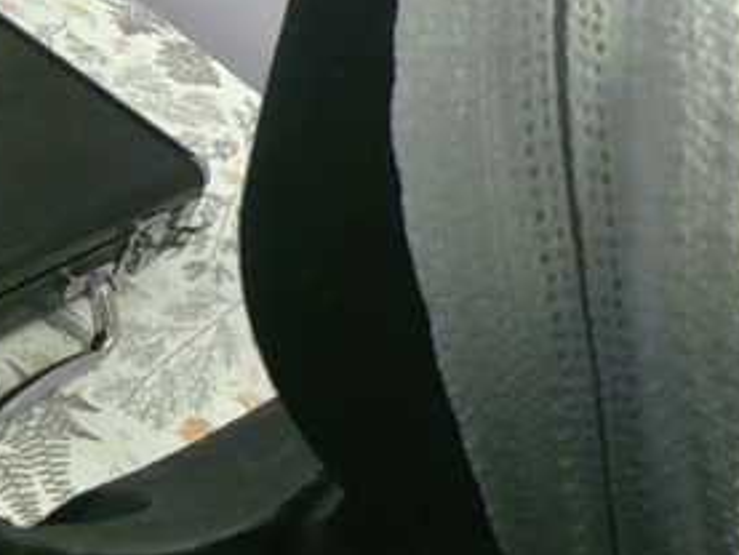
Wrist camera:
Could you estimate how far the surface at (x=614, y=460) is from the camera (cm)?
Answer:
7.6 cm or so.
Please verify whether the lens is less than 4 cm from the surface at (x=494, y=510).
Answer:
Nope.
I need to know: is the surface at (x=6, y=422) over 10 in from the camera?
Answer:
Yep.
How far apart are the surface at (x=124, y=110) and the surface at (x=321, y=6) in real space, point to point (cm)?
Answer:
63.7 cm
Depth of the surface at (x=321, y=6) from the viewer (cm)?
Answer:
It's about 8.6 cm away.
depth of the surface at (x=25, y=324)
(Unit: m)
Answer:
That's 0.621 m.
